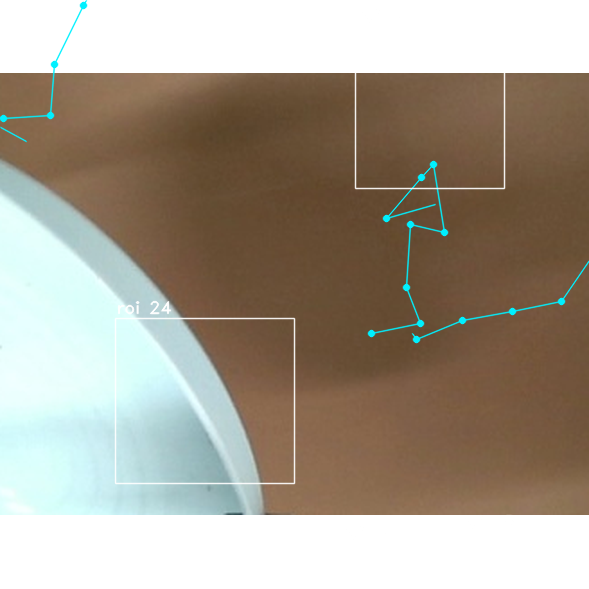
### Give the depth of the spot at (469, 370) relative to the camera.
About 17.2 in.

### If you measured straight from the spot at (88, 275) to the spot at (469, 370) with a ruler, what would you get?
About 12.6 in.

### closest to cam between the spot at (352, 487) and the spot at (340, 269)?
The spot at (340, 269).

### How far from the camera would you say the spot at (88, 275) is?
About 6.4 in.

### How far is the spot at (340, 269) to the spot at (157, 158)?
About 5.0 in.

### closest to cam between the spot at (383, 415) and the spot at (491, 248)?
The spot at (491, 248).

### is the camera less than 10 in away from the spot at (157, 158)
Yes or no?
No.

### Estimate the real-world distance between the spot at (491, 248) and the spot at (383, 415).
About 5.4 in.

